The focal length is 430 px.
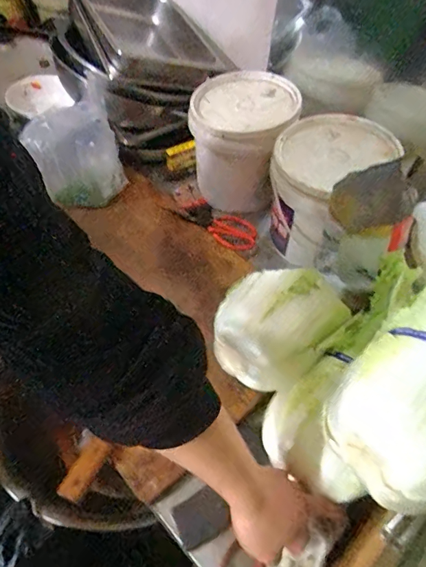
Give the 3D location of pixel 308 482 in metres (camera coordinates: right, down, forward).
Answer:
(0.110, 0.228, 0.495)

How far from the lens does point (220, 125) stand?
2.489 ft

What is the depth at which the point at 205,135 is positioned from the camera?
783 mm

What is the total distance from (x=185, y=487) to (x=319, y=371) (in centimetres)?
23.3

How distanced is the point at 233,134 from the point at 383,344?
17.73 inches

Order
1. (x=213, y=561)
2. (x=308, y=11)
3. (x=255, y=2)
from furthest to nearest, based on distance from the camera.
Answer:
(x=308, y=11) > (x=255, y=2) > (x=213, y=561)

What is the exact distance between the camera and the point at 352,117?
0.74 m

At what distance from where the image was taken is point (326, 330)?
1.856 feet

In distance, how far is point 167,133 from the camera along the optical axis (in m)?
0.95

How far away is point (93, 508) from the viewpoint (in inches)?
30.02

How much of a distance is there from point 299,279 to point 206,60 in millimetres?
632

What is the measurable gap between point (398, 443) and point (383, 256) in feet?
0.85

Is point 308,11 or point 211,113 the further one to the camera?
point 308,11

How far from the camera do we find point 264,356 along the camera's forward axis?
0.54 metres

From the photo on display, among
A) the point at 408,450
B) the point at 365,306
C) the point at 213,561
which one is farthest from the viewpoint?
the point at 365,306

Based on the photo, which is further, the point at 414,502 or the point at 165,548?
the point at 165,548

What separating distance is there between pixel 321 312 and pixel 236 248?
31.2 centimetres

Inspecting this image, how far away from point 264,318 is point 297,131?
1.250ft

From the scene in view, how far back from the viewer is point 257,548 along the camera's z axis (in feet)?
1.39

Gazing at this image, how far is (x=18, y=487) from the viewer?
0.78 m

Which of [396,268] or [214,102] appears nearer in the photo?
[396,268]

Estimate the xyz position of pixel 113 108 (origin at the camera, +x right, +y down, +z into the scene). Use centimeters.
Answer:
(-20.8, -36.6, 90.4)

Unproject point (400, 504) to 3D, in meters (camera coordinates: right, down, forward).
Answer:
(0.170, 0.200, 0.391)
